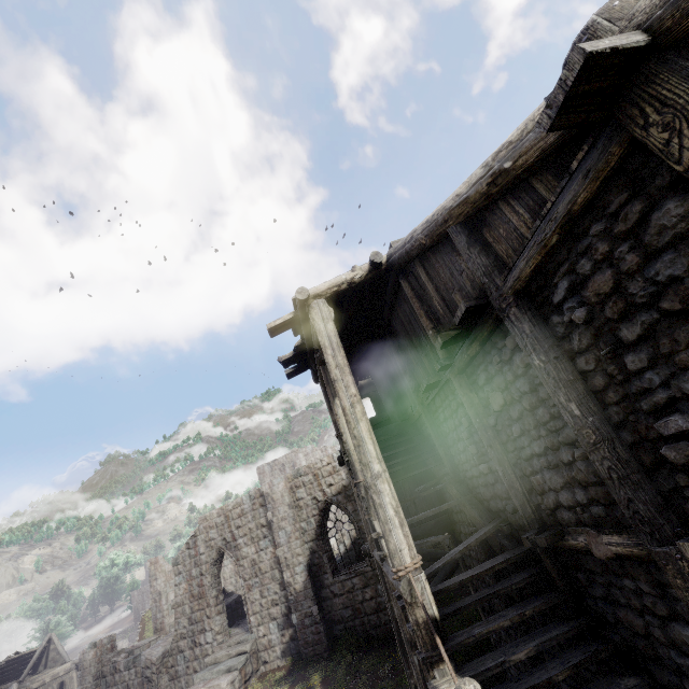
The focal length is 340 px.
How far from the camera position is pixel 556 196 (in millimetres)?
3193

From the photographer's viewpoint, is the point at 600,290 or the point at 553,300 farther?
the point at 553,300

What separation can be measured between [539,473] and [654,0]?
15.7ft

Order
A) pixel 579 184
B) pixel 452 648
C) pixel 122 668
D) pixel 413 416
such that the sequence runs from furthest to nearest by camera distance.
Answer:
pixel 122 668, pixel 413 416, pixel 452 648, pixel 579 184

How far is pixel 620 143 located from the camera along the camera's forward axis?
2525 mm

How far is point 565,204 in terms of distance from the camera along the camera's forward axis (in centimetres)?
308

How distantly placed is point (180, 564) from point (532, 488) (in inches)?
803

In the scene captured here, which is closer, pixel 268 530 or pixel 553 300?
pixel 553 300

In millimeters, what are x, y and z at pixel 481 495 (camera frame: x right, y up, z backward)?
(2755, -3036, -6914)

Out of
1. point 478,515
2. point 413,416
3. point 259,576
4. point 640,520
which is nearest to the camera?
point 640,520

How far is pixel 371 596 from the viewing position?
14508mm

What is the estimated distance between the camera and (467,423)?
6430 mm

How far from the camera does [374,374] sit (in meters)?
11.5

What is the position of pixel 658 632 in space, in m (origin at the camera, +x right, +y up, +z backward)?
(3.19, -2.93, -3.50)

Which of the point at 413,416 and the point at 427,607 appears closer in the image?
the point at 427,607

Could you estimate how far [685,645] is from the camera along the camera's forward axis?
322 centimetres

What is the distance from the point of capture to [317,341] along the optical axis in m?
7.97

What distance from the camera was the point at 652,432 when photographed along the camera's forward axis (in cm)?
294

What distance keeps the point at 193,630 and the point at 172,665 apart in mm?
1940

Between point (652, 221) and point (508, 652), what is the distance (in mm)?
5226

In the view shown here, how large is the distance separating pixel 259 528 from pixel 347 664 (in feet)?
22.3

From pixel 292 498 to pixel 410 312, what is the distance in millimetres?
13201

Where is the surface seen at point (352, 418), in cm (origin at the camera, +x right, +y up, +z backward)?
(14, -131, -614)
